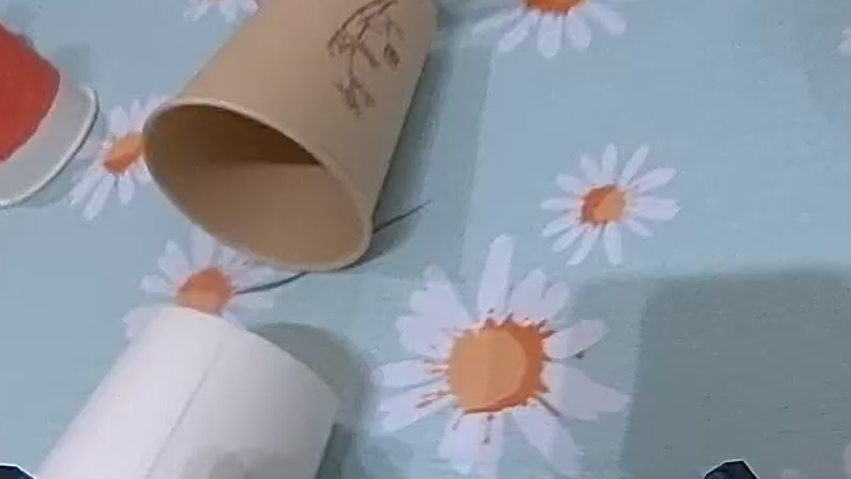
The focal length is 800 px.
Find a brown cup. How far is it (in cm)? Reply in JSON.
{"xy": [234, 172], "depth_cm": 25.7}
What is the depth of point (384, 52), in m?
0.223
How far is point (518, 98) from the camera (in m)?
0.244
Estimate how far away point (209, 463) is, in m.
0.166
